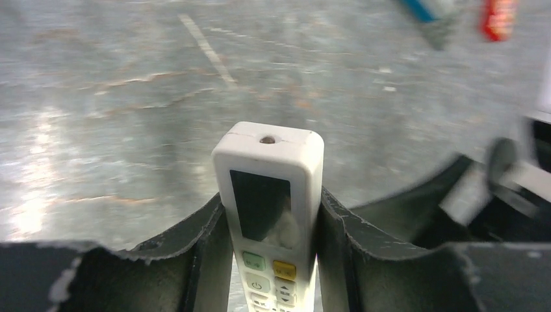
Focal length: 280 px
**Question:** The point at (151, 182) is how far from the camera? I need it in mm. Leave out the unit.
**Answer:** 226

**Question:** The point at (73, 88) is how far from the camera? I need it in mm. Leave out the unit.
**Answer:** 192

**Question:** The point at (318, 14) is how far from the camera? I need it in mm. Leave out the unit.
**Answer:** 287

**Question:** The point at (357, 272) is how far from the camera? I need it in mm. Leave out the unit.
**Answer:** 69

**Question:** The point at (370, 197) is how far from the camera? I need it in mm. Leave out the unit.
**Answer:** 362

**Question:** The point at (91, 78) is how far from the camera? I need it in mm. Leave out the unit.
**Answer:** 197

